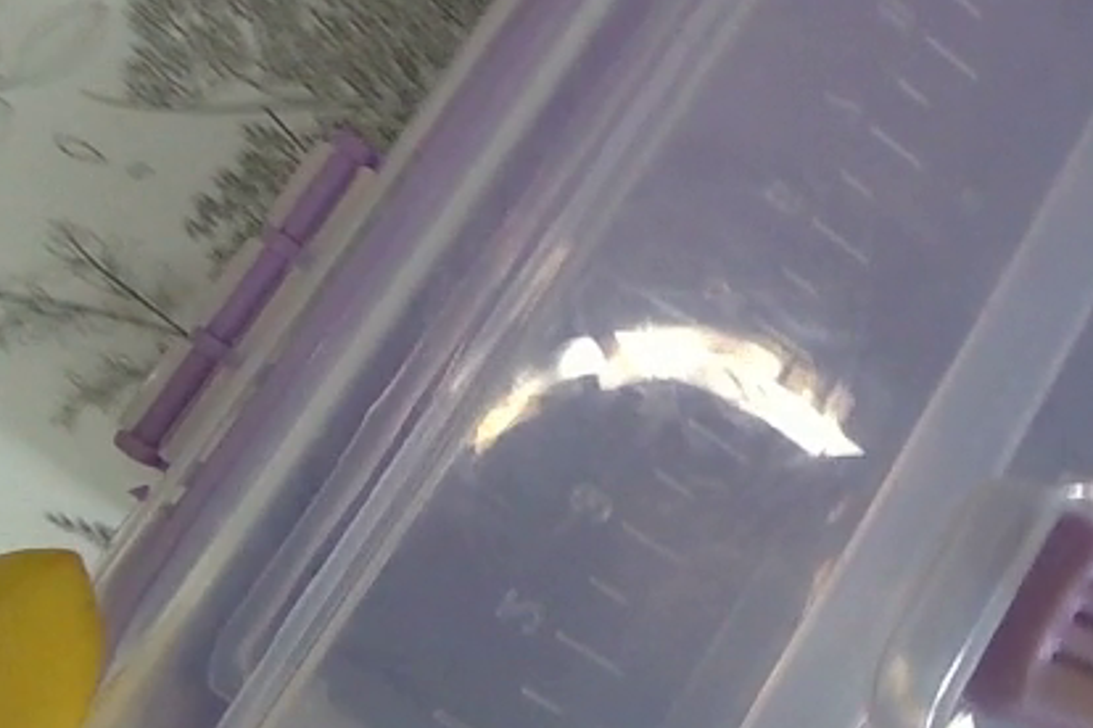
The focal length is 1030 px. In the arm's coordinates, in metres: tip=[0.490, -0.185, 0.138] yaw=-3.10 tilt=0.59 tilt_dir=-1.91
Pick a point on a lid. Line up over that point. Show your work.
Lid: at (906, 209)
Where the gripper would land: (466, 445)
Gap right in the picture ≈ 0.097 m
Gap up in the picture ≈ 0.048 m
Picture right, in the arm's axes = (cos(yaw), sin(yaw)) = (cos(-3.10), sin(-3.10)) = (-0.999, -0.042)
Picture up, in the arm's axes = (-sin(yaw), cos(yaw)) = (0.042, -0.999)
Move = gap right × picture right + gap up × picture up = 0.097 × (-0.999, -0.042) + 0.048 × (0.042, -0.999) = (-0.095, -0.052) m
New position = tip + move = (0.490, -0.185) + (-0.095, -0.052) = (0.395, -0.237) m
Length of the move = √((-0.095)² + (-0.052)²) = 0.108 m
Lined up before the move (within 0.02 m)? 0.108 ≥ 0.02, so no
